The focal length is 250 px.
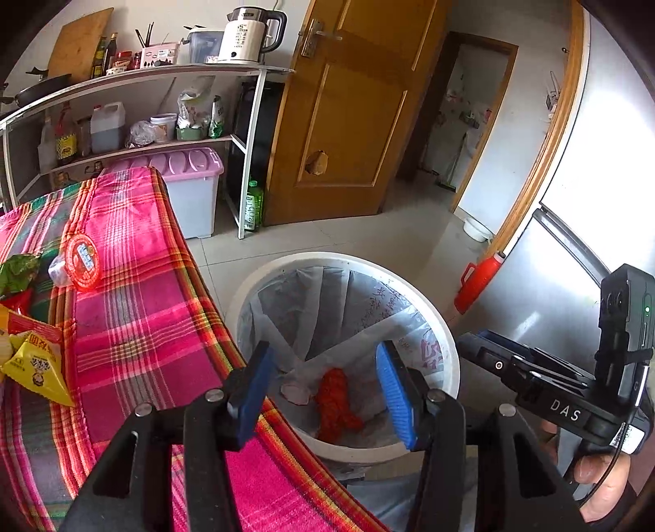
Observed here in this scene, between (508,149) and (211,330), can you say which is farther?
(508,149)

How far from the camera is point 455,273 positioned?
135.7cm

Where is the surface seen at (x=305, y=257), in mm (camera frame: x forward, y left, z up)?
(300, 22, 29)

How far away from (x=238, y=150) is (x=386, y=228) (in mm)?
957

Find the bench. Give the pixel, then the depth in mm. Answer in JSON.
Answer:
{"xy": [135, 310], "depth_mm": 142}

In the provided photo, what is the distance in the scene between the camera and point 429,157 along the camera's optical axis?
8.566 ft

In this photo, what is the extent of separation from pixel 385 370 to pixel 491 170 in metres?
2.422

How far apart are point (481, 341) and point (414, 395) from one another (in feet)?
0.331

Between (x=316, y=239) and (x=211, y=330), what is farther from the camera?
(x=316, y=239)

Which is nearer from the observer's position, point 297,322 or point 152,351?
point 152,351

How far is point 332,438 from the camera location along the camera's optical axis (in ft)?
0.957

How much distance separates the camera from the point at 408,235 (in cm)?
151.9

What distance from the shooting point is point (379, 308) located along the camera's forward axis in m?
0.336

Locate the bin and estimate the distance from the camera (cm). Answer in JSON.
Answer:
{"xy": [443, 348], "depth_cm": 25.5}

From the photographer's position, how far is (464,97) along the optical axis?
86.53 inches

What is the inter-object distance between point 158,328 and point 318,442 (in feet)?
0.438

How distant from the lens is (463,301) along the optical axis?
99.1 centimetres

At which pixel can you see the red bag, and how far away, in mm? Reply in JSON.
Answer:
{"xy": [336, 402], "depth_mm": 327}

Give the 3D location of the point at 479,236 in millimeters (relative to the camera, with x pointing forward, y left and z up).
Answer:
(1845, -1338, 386)

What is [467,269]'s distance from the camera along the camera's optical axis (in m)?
0.967
